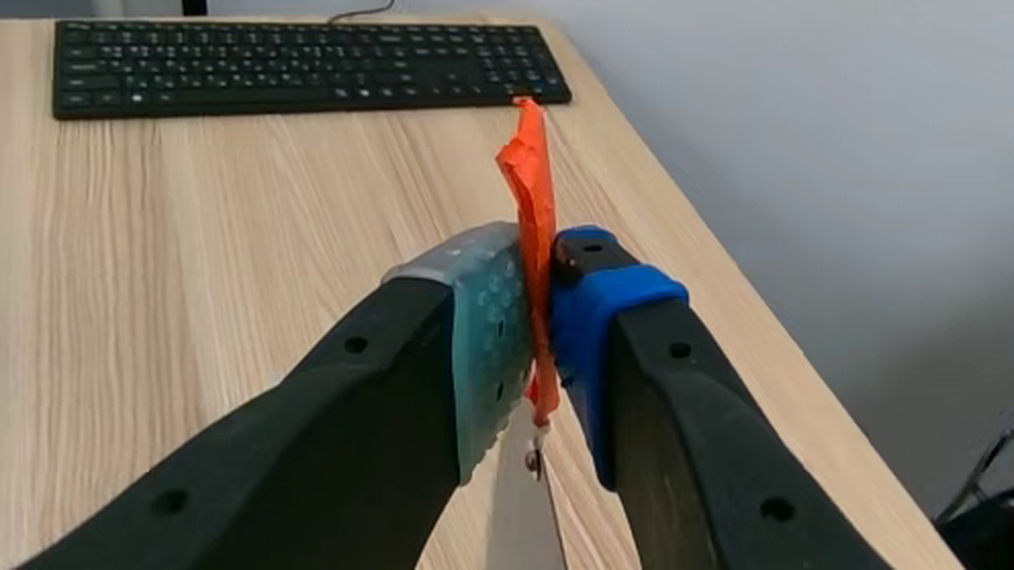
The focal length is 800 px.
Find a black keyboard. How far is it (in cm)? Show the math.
Position in the image: (113, 68)
Edges: (56, 70), (559, 70)
Size in the image = 559 - 56 = 503 px
True size ≈ 40.8 cm
Distance from the camera = focal length · true size / size in the image = 800 · 40.8 / 503 = 64.9 cm
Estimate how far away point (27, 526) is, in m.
0.38
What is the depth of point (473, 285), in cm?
10.7
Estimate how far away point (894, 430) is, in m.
1.09
